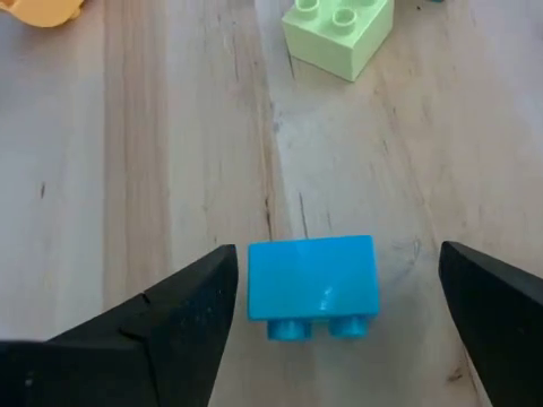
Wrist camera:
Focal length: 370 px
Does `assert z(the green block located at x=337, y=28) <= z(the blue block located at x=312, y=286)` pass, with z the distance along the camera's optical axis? no
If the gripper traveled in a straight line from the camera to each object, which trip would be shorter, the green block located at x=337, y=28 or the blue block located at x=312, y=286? the blue block
